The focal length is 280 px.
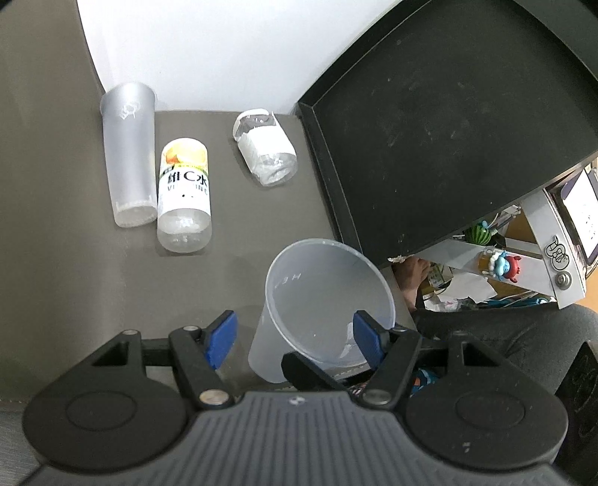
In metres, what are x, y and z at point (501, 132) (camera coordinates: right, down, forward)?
(0.238, -0.146, 0.245)

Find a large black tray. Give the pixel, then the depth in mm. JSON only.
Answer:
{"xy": [448, 123], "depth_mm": 308}

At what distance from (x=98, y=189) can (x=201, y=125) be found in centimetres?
20.7

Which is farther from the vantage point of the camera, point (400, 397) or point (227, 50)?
point (227, 50)

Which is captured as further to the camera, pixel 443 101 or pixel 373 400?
pixel 443 101

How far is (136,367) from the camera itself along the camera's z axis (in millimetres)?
71

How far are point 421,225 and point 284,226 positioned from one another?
0.191 meters

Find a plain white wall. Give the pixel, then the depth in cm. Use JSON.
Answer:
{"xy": [209, 49], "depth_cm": 34.8}

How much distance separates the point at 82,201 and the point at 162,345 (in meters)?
0.295

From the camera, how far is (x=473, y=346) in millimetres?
83

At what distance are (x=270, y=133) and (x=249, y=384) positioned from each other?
0.341 metres

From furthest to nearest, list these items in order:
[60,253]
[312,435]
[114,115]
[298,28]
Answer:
[298,28], [114,115], [60,253], [312,435]

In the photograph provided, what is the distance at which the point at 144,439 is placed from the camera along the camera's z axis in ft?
0.139

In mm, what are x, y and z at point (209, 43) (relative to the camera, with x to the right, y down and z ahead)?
(-142, -338, 337)

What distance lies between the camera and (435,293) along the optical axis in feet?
2.890

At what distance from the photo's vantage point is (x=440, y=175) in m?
0.320

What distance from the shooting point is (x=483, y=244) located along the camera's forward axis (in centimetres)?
32.5

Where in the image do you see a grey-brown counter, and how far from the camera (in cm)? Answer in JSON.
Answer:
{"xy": [67, 157], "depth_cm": 26.4}

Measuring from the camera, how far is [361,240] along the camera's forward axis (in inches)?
16.36

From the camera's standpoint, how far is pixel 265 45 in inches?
14.48
